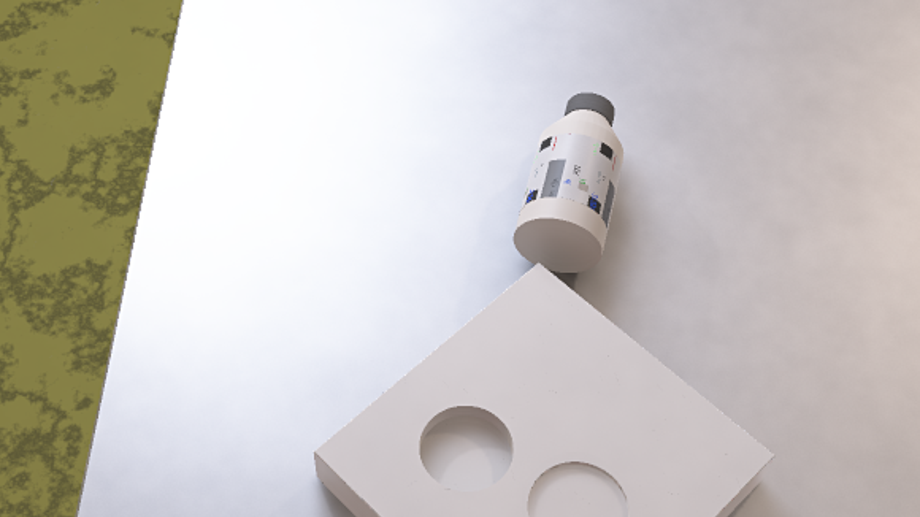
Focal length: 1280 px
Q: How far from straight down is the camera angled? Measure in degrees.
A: 34 deg
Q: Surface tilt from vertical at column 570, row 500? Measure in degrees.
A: 90 deg
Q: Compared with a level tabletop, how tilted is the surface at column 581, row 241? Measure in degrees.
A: 90 deg
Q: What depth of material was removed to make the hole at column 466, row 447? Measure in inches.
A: 0.4 inches
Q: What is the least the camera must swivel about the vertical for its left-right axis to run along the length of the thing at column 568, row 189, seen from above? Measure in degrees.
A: 76 deg
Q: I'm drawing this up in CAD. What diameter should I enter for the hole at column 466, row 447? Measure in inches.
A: 1.9 inches
